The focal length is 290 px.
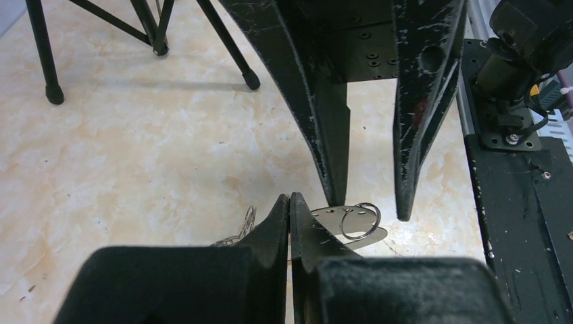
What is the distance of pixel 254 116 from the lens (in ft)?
1.265

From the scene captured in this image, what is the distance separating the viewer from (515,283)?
0.928 ft

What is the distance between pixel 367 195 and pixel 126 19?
1.587 ft

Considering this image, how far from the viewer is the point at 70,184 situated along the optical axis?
33.8cm

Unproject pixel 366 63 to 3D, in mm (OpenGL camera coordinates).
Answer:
(39, 51, -149)

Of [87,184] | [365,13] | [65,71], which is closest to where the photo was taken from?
[365,13]

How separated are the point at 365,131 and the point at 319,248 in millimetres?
312

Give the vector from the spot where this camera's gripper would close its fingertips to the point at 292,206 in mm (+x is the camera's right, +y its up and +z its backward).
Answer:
(0, 0, 25)

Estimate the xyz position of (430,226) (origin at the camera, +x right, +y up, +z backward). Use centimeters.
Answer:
(15.0, -7.0, -31.3)

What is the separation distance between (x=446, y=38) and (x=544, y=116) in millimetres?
375

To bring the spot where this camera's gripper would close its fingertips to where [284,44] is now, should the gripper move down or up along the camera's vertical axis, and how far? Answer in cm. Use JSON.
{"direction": "up", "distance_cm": 6.4}

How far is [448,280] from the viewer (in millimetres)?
32

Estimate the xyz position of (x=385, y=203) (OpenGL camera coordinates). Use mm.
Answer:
(105, -46, -326)

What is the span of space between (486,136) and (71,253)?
0.489 meters

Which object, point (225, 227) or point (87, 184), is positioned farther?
point (87, 184)

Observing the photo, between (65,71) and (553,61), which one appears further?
(65,71)

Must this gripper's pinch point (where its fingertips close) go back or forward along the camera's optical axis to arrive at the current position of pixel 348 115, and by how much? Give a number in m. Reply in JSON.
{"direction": "forward", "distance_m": 0.018}

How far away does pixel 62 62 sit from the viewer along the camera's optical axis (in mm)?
438

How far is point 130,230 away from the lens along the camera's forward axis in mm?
311

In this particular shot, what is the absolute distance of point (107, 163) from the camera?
352mm

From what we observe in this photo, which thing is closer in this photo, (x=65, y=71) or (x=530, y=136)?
(x=530, y=136)

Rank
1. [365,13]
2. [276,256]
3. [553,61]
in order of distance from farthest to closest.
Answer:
[553,61]
[365,13]
[276,256]

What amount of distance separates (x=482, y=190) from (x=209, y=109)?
0.350m

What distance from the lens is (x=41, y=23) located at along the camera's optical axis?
1.060 ft

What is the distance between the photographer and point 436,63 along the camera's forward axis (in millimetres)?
99

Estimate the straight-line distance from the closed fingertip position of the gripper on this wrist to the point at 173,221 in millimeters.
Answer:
215

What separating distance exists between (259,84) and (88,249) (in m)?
0.281
